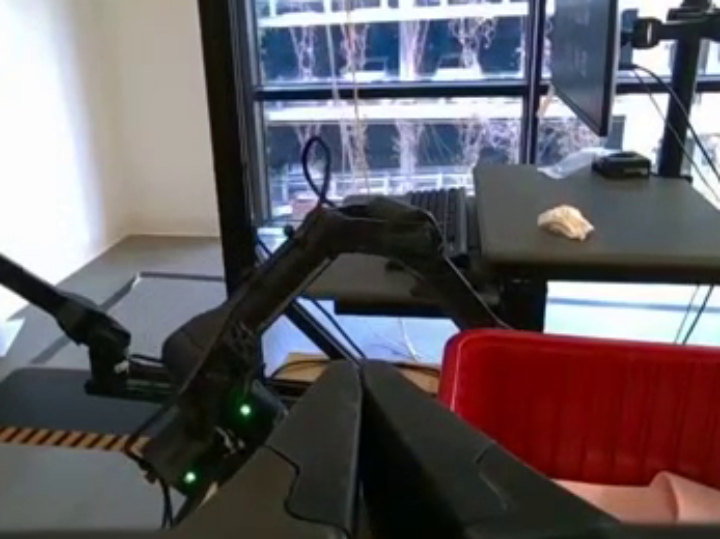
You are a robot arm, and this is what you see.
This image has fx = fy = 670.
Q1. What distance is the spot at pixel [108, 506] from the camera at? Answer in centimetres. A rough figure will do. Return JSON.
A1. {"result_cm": 218}

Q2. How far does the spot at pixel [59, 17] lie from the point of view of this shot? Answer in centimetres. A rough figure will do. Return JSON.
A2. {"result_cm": 356}

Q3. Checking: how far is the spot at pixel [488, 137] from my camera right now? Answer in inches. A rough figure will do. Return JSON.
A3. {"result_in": 151}

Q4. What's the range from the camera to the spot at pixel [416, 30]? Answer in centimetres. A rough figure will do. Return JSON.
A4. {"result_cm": 375}

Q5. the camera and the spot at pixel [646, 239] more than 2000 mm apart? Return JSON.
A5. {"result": false}

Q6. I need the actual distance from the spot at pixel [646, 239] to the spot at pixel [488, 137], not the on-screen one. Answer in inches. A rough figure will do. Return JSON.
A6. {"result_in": 106}

